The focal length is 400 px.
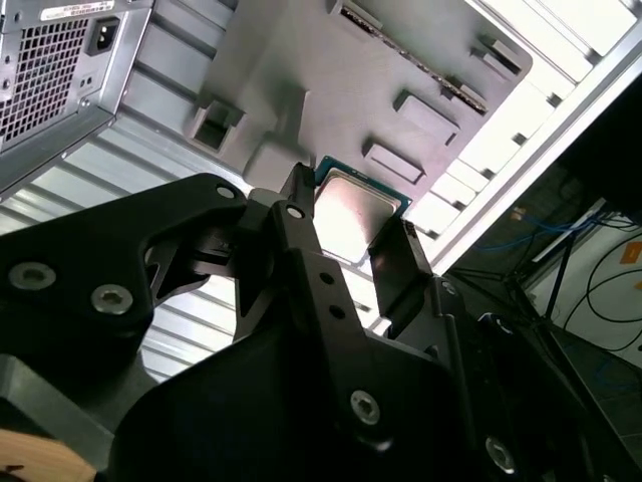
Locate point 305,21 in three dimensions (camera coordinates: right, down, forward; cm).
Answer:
(-1.1, -16.3, 29.5)

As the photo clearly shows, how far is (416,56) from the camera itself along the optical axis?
1.012ft

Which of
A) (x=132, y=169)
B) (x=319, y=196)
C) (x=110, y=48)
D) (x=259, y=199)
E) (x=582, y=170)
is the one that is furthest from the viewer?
(x=582, y=170)

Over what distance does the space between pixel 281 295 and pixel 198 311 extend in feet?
1.33

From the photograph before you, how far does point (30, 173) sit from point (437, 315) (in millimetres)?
247

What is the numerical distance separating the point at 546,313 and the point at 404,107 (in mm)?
1084

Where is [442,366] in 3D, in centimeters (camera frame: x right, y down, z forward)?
(2.8, 2.9, 8.9)

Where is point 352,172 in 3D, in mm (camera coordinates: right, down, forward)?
(12, -24, 141)

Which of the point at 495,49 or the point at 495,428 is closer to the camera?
the point at 495,428

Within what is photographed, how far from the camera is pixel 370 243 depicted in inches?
6.16

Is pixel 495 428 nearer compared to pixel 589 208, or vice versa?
pixel 495 428

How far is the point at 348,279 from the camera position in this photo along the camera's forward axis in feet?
1.45

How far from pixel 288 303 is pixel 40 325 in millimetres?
45

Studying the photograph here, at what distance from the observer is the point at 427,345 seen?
0.10 meters

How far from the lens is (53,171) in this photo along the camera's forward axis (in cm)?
36.8

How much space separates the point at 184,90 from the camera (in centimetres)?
32.9

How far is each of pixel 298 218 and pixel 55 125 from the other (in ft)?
0.81

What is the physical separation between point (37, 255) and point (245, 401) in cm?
4.2

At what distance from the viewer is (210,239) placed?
105 mm

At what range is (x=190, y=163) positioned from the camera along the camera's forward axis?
1.197 ft

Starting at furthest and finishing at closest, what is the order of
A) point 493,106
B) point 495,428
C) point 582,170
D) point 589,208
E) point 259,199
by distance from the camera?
point 582,170
point 589,208
point 493,106
point 259,199
point 495,428

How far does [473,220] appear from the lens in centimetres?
40.0

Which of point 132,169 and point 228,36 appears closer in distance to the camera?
point 228,36
